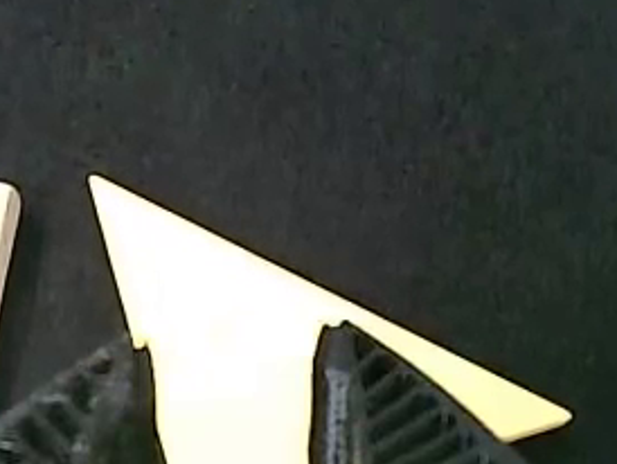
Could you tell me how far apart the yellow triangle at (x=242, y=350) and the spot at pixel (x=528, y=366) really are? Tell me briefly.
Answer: Somewhere around 5.4 centimeters.
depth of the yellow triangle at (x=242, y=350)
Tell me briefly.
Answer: 17.8 centimeters.
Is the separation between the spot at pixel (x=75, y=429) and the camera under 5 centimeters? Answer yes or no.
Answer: No.
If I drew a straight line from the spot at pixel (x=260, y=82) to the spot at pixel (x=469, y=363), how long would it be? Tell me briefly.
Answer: 7.0 centimeters
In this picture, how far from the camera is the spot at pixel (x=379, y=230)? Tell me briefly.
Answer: Roughly 20.0 centimeters.
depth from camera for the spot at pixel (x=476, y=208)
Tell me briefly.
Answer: Depth: 20.3 centimeters.
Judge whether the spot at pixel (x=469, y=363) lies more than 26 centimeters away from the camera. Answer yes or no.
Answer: No.
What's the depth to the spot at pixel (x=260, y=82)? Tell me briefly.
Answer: Close to 21.0 centimeters.
